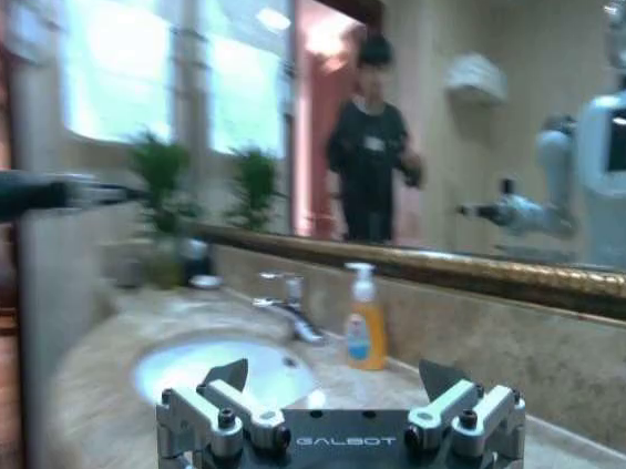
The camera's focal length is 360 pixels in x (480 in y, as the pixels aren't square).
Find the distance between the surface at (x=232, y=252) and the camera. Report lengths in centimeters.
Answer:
140.6 cm
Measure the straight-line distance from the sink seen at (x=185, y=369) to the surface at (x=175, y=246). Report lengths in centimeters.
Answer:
69.3 cm
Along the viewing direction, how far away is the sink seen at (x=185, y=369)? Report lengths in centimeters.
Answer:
81.0 cm
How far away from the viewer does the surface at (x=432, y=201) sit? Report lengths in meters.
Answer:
2.378 m
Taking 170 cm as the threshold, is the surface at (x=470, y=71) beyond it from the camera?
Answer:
Yes
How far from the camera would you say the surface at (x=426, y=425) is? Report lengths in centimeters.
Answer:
12.2 cm
